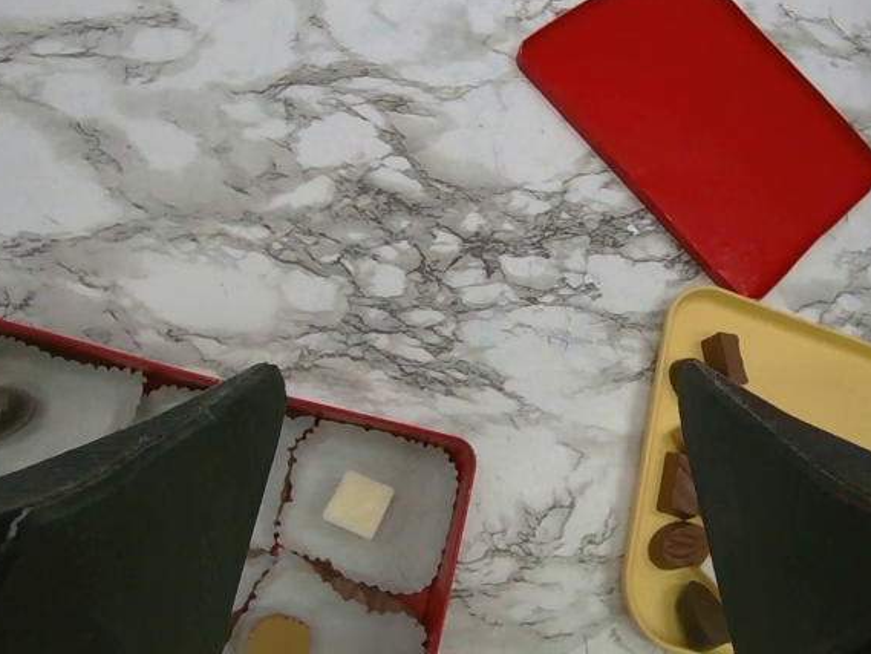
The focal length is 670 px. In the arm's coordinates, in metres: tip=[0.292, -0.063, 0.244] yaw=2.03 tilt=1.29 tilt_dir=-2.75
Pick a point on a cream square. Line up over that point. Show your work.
Cream square: at (363, 497)
Going straight down, the gripper lands at: (389, 493)
Gap right in the picture ≈ -0.013 m
Gap up in the picture ≈ -0.003 m
Picture right, in the arm's axes = (cos(yaw), sin(yaw)) = (cos(2.03), sin(2.03)) = (-0.443, 0.896)
Picture up, in the arm's axes = (-sin(yaw), cos(yaw)) = (-0.896, -0.443)
Move = gap right · picture right + gap up · picture up = -0.013 · (-0.443, 0.896) + (-0.003) · (-0.896, -0.443) = (0.008, -0.010) m
Target = tip + move = (0.292, -0.063) + (0.008, -0.010) = (0.300, -0.073) m
Distance to move = √(0.008² + (-0.010)²) = 0.013 m
Lined up before moving (within 0.02 m)? 0.013 < 0.02, so yes
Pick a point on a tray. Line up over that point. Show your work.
Tray: at (723, 140)
Going straight down, the gripper lands at: (389, 493)
Gap right in the picture ≈ 0.233 m
Gap up in the picture ≈ 0.265 m
Picture right, in the arm's axes = (cos(yaw), sin(yaw)) = (cos(2.03), sin(2.03)) = (-0.443, 0.896)
Picture up, in the arm's axes = (-sin(yaw), cos(yaw)) = (-0.896, -0.443)
Move = gap right · picture right + gap up · picture up = 0.233 · (-0.443, 0.896) + 0.265 · (-0.896, -0.443) = (-0.341, 0.091) m
Target = tip + move = (0.292, -0.063) + (-0.341, 0.091) = (-0.049, 0.028) m
Distance to move = √((-0.341)² + 0.091²) = 0.353 m
Lined up before moving (within 0.02 m)? 0.353 ≥ 0.02, so no
